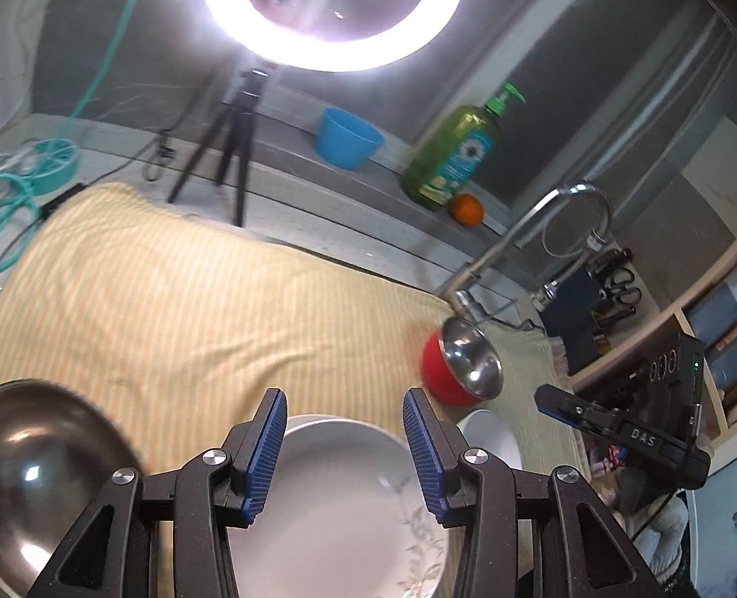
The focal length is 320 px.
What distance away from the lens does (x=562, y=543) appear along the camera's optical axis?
4.3 cm

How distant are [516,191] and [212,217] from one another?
71.5cm

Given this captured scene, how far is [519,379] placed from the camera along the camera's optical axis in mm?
494

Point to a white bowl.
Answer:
(494, 436)

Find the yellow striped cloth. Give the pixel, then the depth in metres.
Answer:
(170,312), 0.244 metres

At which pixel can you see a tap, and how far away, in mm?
(514,232), 411 mm

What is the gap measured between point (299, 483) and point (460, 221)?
55.4cm

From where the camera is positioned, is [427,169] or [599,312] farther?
[599,312]

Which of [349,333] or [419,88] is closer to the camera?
[349,333]

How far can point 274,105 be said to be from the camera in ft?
1.519

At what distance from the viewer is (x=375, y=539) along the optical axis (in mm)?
203

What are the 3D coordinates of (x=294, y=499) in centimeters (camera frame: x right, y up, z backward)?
(-5.3, -15.0, -19.9)

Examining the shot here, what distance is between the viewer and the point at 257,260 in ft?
1.118

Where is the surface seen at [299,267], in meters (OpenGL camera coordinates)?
(-0.082, 0.038, -0.370)

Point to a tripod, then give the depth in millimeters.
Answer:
(243, 141), 320 millimeters

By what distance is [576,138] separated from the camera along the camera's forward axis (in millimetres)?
604

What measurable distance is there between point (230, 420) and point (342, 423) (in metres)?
0.089

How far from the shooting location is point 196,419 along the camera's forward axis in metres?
0.206

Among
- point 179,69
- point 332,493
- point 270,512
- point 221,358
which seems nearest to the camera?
point 270,512

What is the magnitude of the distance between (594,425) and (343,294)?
11.84 inches

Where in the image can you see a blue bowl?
(349, 138)

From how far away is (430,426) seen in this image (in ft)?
0.303

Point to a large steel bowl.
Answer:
(35, 482)
